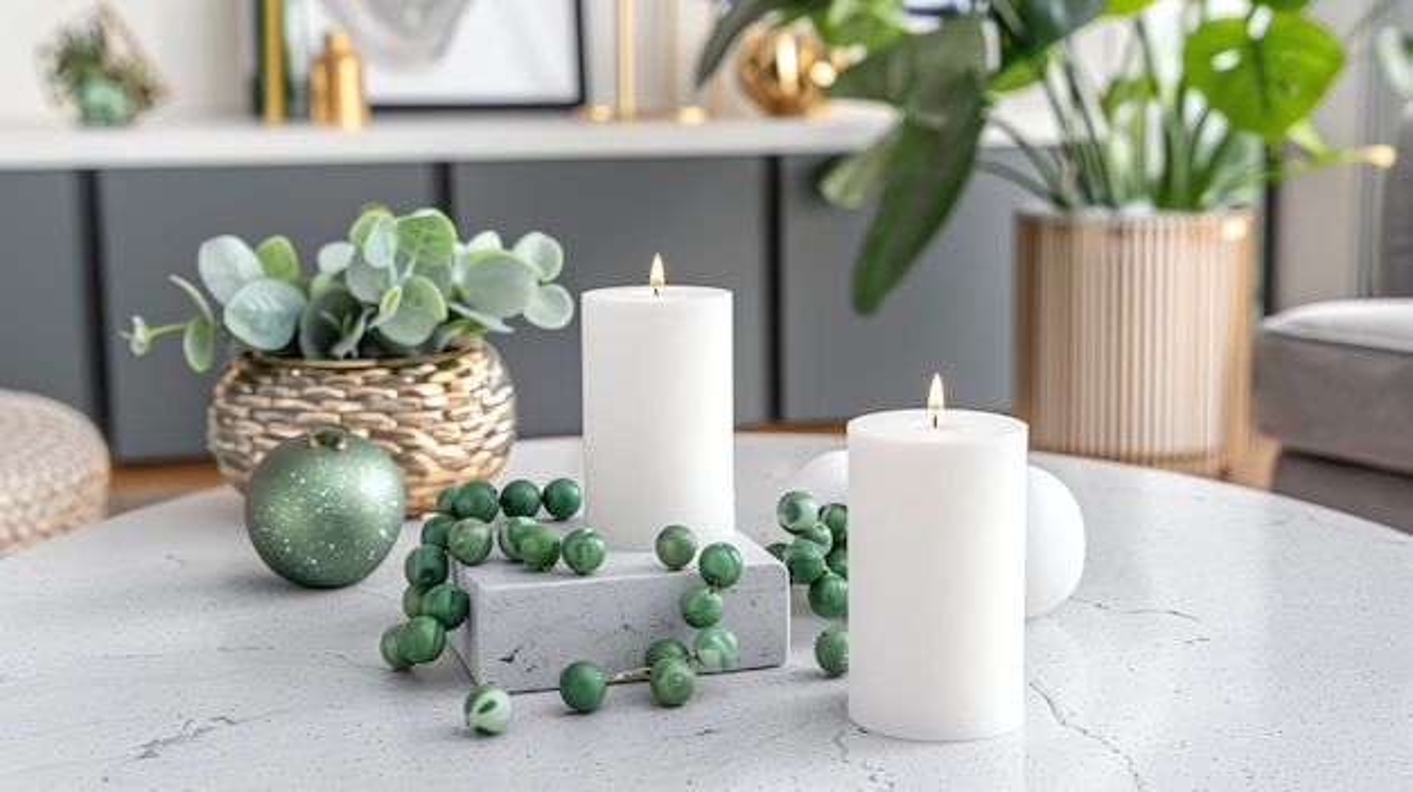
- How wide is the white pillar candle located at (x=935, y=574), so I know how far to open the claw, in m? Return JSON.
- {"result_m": 0.07}
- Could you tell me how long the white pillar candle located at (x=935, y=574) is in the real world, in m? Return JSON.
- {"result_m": 0.15}
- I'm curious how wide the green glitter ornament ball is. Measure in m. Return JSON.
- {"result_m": 0.08}
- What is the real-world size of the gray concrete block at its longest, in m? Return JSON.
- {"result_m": 0.15}
